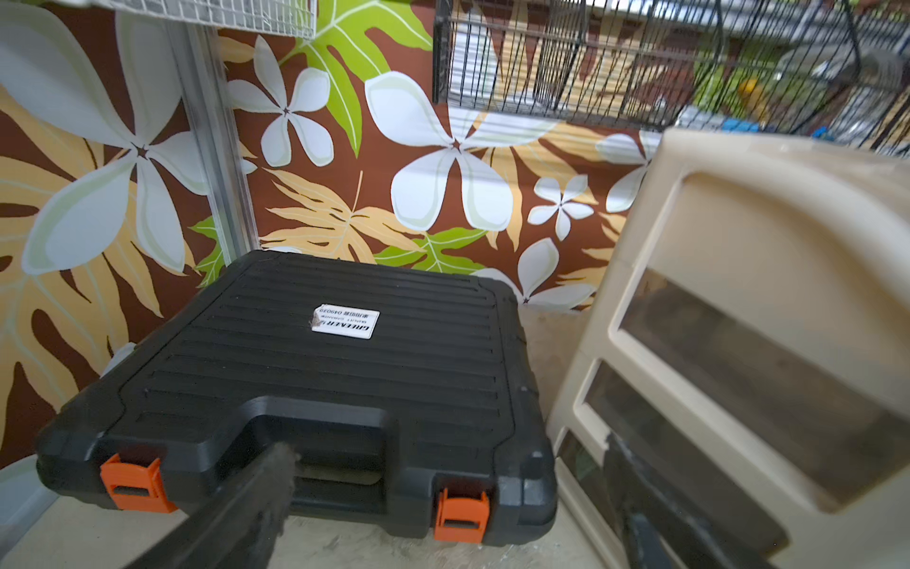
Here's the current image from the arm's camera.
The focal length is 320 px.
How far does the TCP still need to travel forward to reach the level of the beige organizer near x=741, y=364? 2.7 in
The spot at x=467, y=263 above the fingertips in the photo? Yes
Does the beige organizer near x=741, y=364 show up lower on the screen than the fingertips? No
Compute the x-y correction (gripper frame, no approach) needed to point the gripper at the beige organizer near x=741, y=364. Right by 6.1 in / down by 1.0 in
